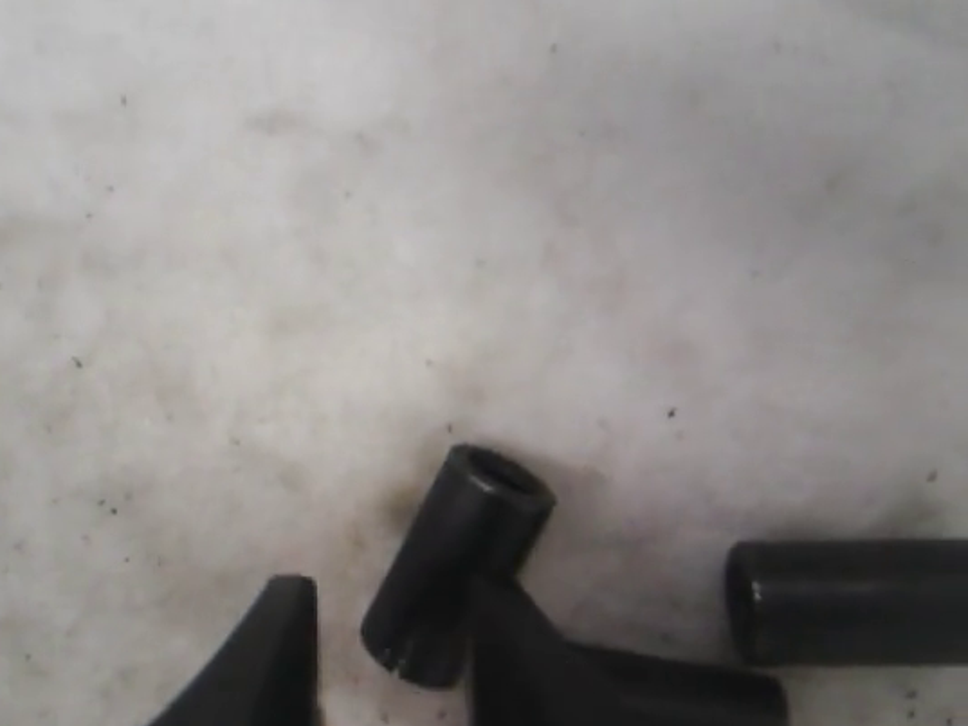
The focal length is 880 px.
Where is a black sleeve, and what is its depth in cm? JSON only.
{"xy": [458, 564], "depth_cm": 12.8}
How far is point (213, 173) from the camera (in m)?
0.14
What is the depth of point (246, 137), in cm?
13.5
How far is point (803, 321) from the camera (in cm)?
12.9
